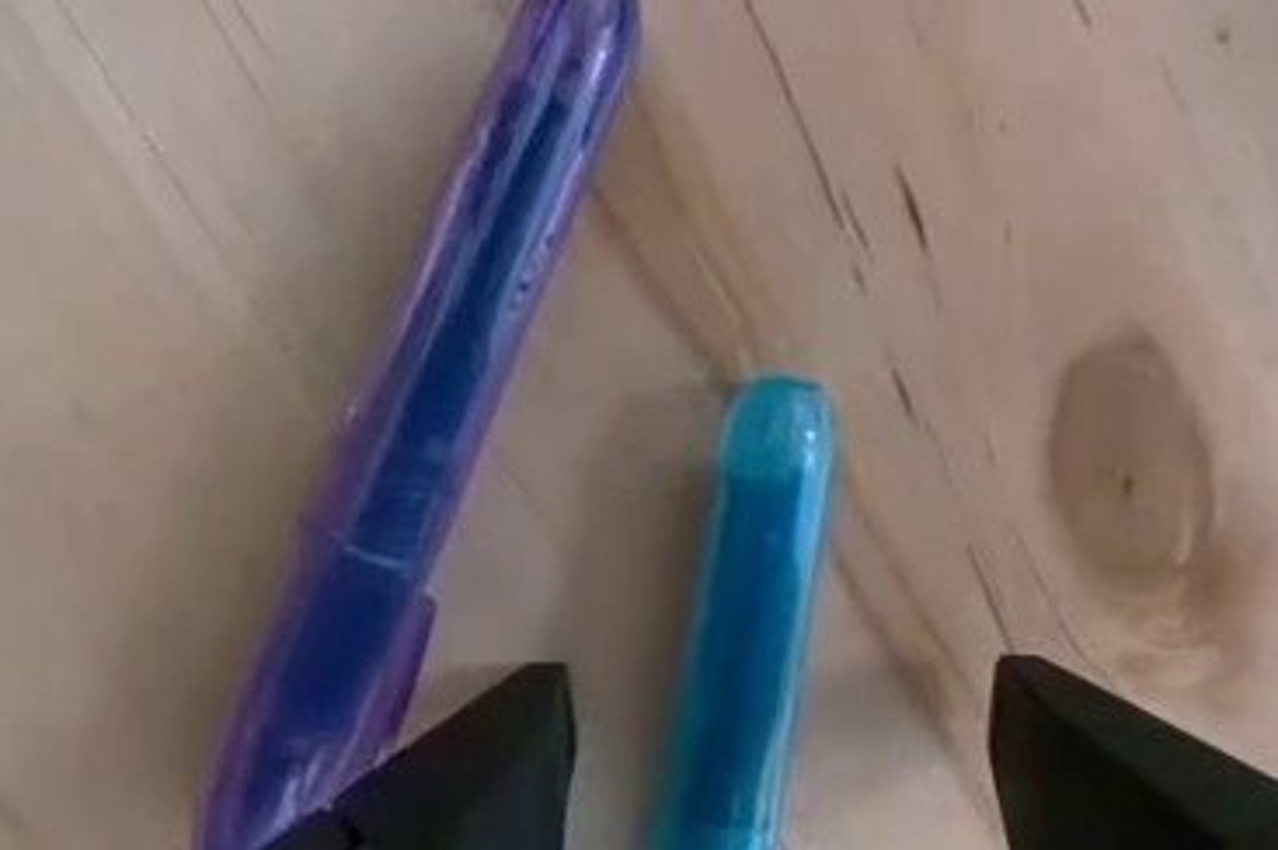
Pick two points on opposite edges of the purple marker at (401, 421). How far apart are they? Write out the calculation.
True span ≈ 1.1 cm
Endpoints: (357, 406), (479, 449)
Apparent span = √((479 - 357)² + (449 - 406)²) = 129 px
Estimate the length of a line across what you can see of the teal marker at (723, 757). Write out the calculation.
True span ≈ 1.1 cm
Endpoints: (670, 750), (784, 766)
Apparent span = √((784 - 670)² + (766 - 750)²) = 115 px
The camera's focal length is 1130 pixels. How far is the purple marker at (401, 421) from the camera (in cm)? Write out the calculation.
Distance from the camera = focal length · true span / apparent span = 1130 · 1.1 / 129 = 9.6 cm
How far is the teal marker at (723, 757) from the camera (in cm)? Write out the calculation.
Distance from the camera = focal length · true span / apparent span = 1130 · 1.1 / 115 = 10.8 cm
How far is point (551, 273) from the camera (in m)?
0.101
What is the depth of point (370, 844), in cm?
6.9
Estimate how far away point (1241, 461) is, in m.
0.112
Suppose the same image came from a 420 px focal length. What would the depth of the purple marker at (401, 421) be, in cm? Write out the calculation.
Distance from the camera = focal length · true span / apparent span = 420 · 1.1 / 129 = 3.6 cm
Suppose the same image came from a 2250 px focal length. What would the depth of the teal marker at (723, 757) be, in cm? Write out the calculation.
Distance from the camera = focal length · true span / apparent span = 2250 · 1.1 / 115 = 21.5 cm
